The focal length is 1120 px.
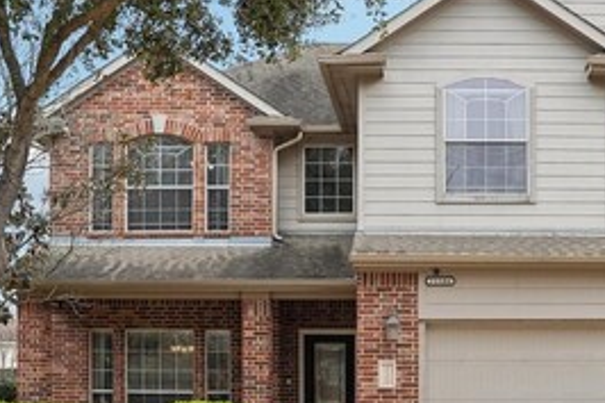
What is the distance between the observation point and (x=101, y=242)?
18162mm

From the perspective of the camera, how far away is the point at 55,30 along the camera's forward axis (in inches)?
474

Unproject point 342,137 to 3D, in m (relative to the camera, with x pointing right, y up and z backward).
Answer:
(0.65, 1.02, -18.20)

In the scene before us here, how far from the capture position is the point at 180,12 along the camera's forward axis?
12.3 meters

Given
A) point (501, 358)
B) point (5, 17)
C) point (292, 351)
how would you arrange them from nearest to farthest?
point (5, 17) < point (501, 358) < point (292, 351)

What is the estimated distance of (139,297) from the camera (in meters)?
17.6

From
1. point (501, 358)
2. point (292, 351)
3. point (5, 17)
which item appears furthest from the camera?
point (292, 351)

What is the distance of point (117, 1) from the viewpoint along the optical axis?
11.5m

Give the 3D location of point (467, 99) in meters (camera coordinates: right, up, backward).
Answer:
(2.27, 1.41, -15.37)

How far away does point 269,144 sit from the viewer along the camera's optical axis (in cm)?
1801

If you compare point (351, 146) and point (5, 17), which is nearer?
point (5, 17)

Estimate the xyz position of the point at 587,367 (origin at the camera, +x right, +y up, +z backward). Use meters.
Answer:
(3.82, -2.22, -14.59)

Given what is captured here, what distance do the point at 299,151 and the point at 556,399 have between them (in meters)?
6.21

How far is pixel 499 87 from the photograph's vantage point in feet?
50.3

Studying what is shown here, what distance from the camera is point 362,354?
48.5 feet

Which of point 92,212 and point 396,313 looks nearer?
point 396,313

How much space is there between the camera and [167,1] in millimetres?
11812

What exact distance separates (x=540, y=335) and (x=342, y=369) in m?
4.32

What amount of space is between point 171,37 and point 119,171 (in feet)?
16.1

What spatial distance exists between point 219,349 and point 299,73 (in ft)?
17.5

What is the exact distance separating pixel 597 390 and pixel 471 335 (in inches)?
72.4

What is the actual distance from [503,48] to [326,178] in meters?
4.29
